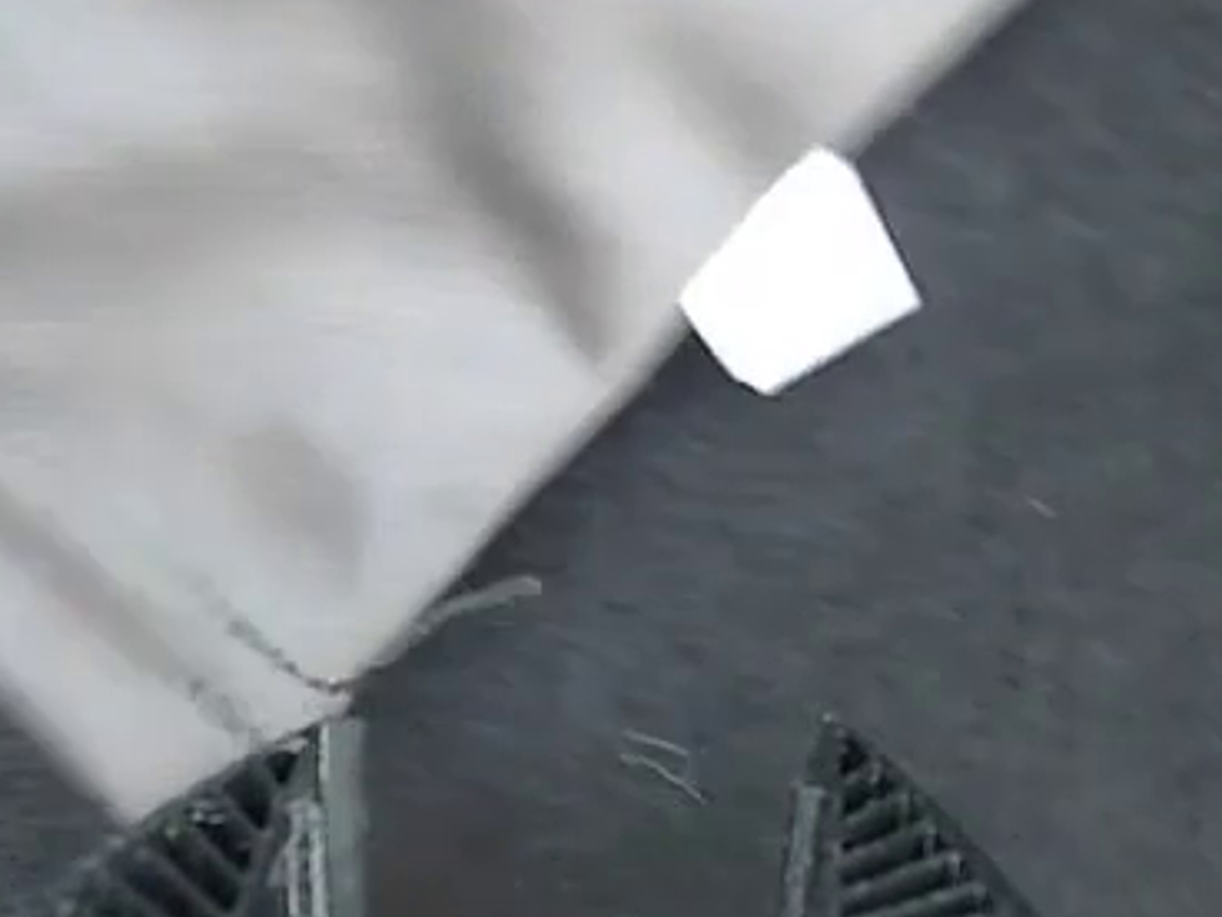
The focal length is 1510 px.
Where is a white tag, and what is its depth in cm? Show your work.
Location: (805, 280)
Opposite edges: (694, 332), (882, 220)
Apparent size = √((882 − 694)² + (332 − 220)²) = 219 px
Physical size ≈ 2.5 cm
Distance from the camera = focal length × physical size ÷ apparent size = 1510 × 2.5 ÷ 219 = 17.2 cm
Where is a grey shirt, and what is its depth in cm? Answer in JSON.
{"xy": [121, 144], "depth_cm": 15.3}
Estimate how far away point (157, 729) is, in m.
0.19
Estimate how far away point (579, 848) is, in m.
0.21
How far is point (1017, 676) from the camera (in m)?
0.20
